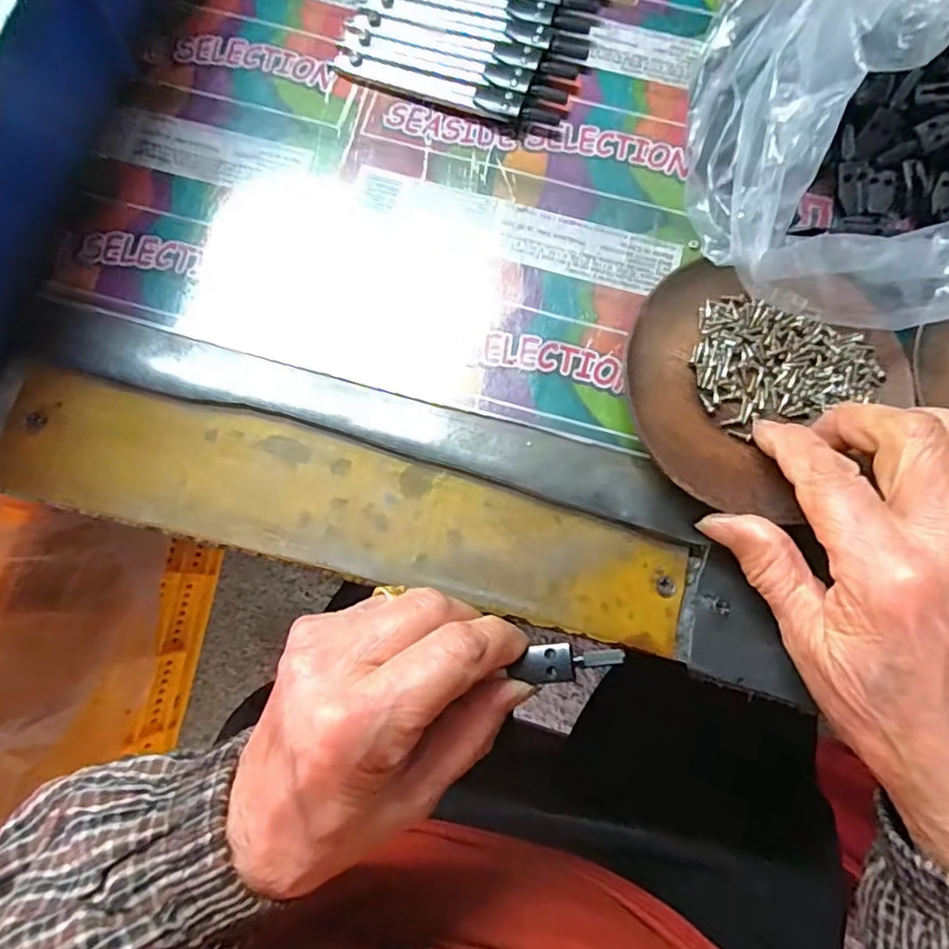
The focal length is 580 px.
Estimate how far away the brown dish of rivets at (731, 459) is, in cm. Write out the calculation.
Edge pixels: (646, 298), (914, 406)
Real size ≈ 11.8 cm
Apparent size = sqrt((914 - 646)^2 + (406 - 298)^2) = 289 px
Distance from the camera = focal length * real size / apparent size = 580 * 11.8 / 289 = 23.7 cm
